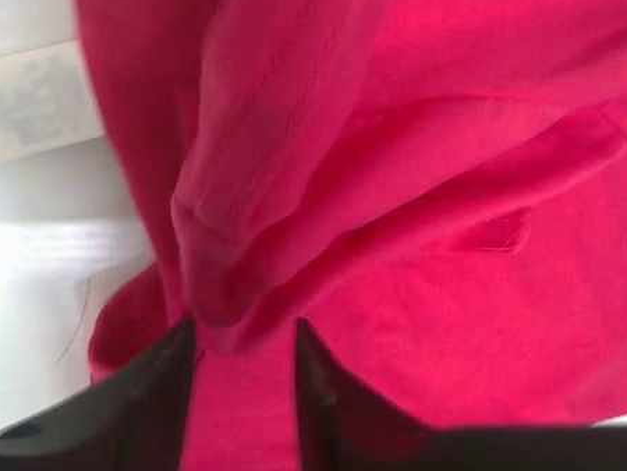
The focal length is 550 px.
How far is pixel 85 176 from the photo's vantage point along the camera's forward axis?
0.155 meters

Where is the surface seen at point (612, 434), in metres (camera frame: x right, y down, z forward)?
(0.019, 0.013, 0.035)

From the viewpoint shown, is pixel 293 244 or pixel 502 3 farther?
pixel 502 3

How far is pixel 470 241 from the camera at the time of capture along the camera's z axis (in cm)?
21.9

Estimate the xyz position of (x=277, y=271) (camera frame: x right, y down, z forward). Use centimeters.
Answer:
(-1.0, 1.0, 15.7)

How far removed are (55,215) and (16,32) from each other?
1.98 inches

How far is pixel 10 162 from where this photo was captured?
0.144 m

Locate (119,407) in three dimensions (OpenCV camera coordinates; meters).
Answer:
(-0.030, 0.027, 0.082)

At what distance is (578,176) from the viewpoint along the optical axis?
213mm

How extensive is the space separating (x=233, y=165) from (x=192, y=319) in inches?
1.99

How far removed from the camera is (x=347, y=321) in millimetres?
224

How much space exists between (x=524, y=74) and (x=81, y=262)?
15.3cm

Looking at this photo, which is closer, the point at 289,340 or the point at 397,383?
the point at 289,340

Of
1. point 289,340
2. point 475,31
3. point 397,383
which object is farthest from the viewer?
point 397,383

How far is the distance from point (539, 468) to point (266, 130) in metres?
0.097

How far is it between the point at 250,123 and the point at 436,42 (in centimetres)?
8.6

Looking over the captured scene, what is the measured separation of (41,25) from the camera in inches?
5.31

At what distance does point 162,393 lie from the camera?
4.13 inches

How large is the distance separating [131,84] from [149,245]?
0.052m

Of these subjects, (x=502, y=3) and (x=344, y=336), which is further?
(x=344, y=336)

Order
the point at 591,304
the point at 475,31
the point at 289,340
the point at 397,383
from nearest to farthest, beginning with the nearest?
the point at 475,31
the point at 289,340
the point at 397,383
the point at 591,304

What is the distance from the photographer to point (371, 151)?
16.0 cm

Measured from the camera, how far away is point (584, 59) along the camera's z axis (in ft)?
0.638
